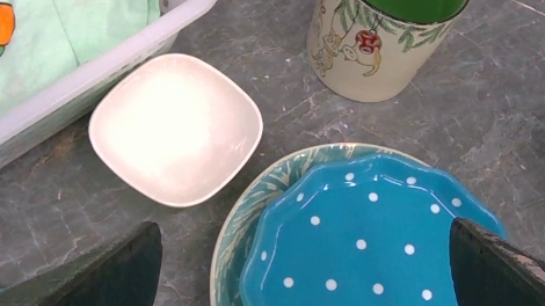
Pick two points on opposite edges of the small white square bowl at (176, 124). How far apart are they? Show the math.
Physical size: about 10.1 cm
Opposite edges: (125, 180), (228, 77)
Size in the image = sqrt((228 - 125)^2 + (180 - 77)^2) = 146 px
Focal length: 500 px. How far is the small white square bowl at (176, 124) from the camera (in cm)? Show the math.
Distance from the camera = focal length * physical size / size in the image = 500 * 10.1 / 146 = 34.6 cm
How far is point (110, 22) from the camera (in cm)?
35.8
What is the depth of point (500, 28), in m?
0.501
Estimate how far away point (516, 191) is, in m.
0.434
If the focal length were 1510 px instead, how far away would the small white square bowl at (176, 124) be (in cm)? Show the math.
Distance from the camera = focal length * physical size / size in the image = 1510 * 10.1 / 146 = 104.5 cm
